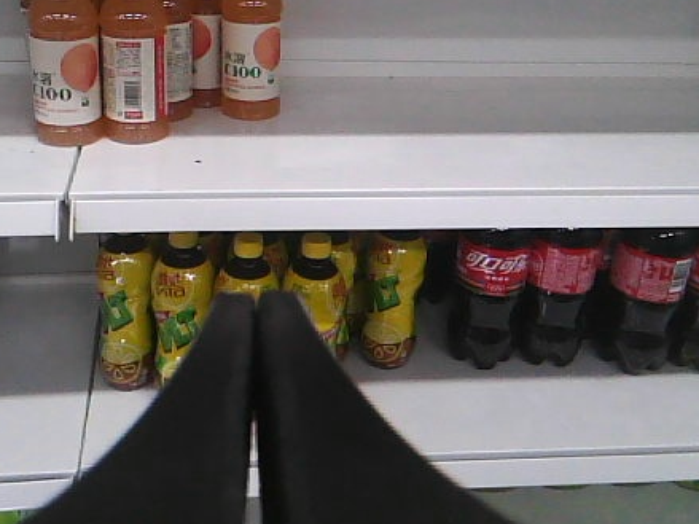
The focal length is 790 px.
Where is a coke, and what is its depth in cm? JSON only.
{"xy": [489, 254], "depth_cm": 87.0}
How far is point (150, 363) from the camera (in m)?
0.883
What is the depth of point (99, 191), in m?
0.666
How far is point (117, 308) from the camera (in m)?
0.841
